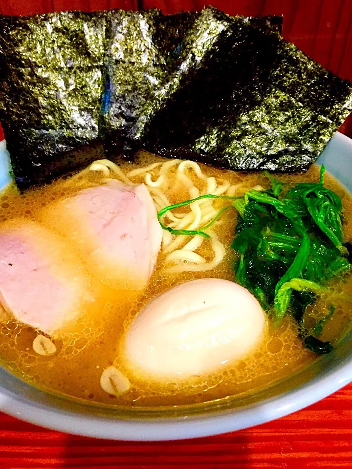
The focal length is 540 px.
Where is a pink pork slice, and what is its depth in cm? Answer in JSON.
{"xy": [112, 231], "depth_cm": 23.8}
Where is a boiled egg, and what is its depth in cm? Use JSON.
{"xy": [194, 330], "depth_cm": 19.8}
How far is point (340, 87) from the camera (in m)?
0.261
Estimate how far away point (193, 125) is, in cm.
28.2
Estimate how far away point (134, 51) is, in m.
0.272
